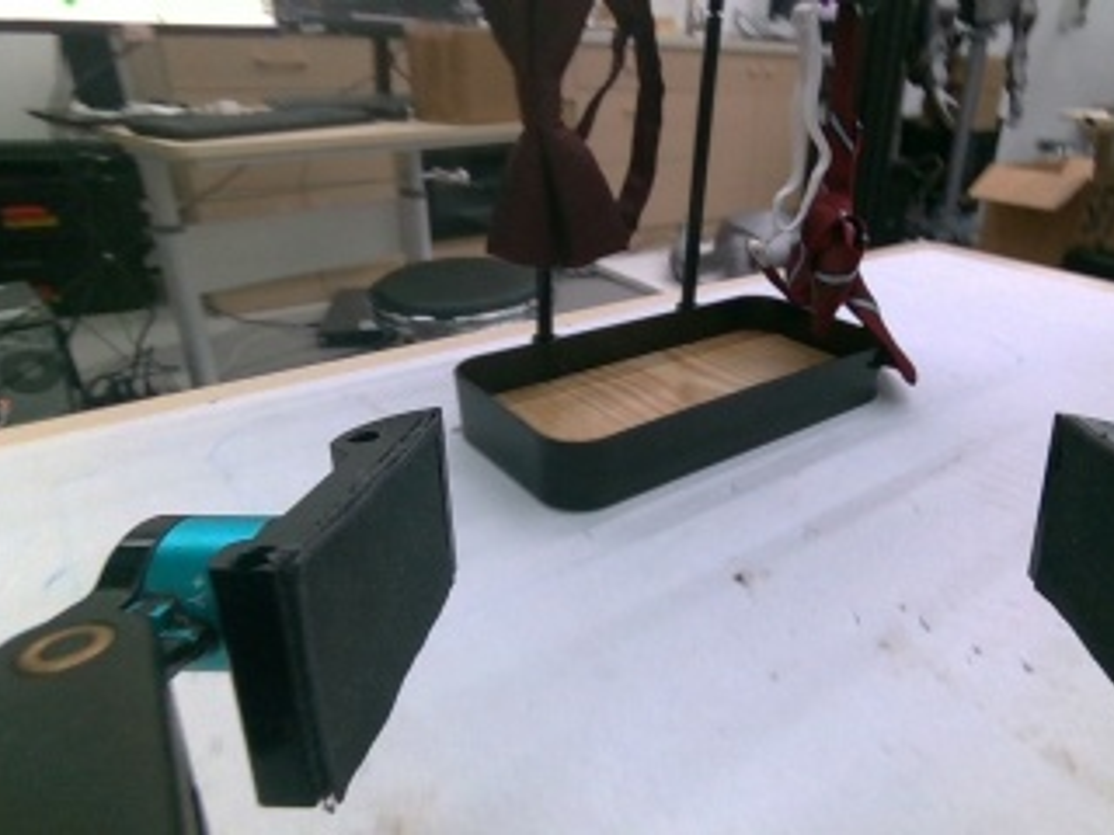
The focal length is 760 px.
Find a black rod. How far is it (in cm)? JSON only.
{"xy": [697, 182], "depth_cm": 38.7}
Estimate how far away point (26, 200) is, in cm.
202.6
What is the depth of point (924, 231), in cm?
347.4
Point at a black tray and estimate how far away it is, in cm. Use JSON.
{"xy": [579, 474], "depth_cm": 27.6}
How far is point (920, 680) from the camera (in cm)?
21.3
